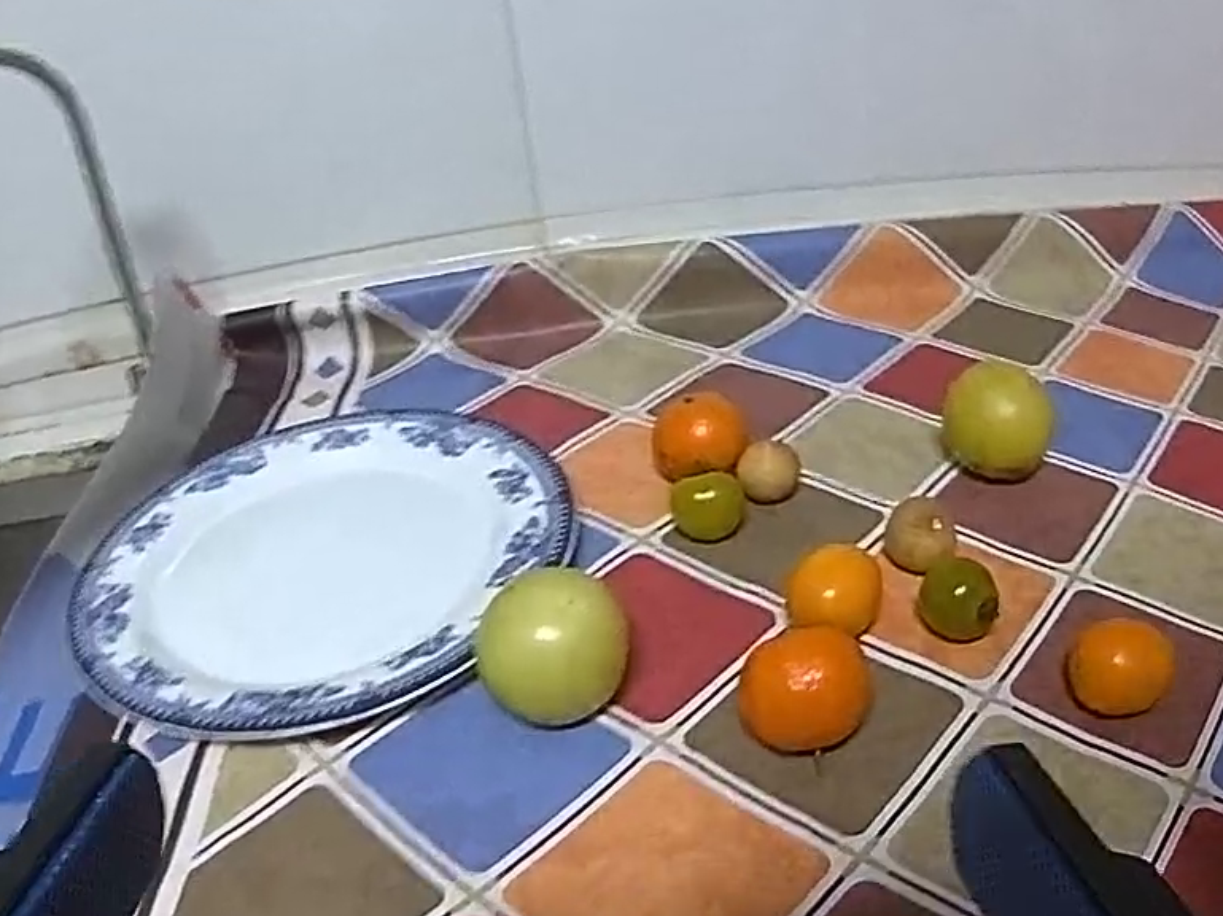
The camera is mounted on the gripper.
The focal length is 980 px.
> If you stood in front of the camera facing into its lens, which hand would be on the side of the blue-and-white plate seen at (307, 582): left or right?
Right
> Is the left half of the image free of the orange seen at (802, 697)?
Yes
